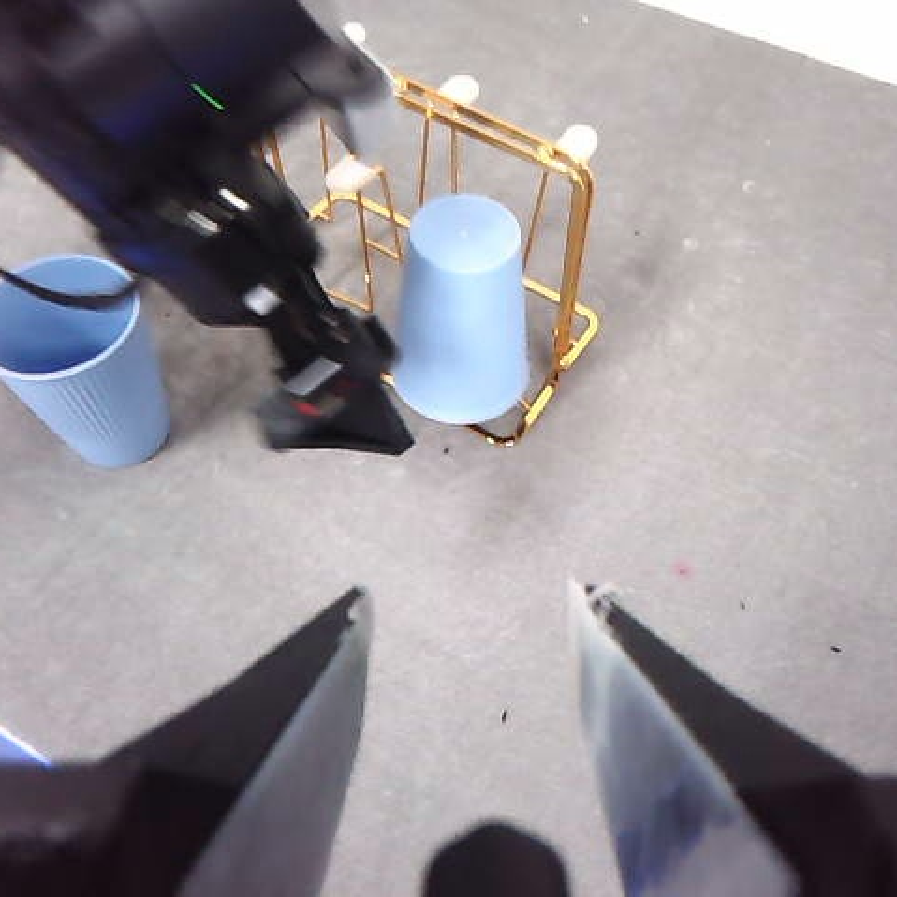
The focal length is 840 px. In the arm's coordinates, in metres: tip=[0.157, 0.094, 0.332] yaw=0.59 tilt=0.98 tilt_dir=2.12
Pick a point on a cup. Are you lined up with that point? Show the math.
Cup: at (102, 390)
Where the gripper would land if lowered vertically: below the picture
Gap right in the picture: about -0.181 m
Gap up in the picture: about 0.225 m
Picture right, in the arm's axes = (cos(yaw), sin(yaw)) = (cos(0.59), sin(0.59)) = (0.831, 0.556)
Picture up, in the arm's axes = (-sin(yaw), cos(yaw)) = (-0.556, 0.831)
Move = gap right * picture right + gap up * picture up = -0.181 * (0.831, 0.556) + 0.225 * (-0.556, 0.831) = (-0.276, 0.086) m
New position = tip + move = (0.157, 0.094) + (-0.276, 0.086) = (-0.119, 0.180) m
Length of the move = sqrt((-0.276)^2 + 0.086^2) = 0.289 m
Lined up (within 0.02 m)? 0.289 >= 0.02, so no
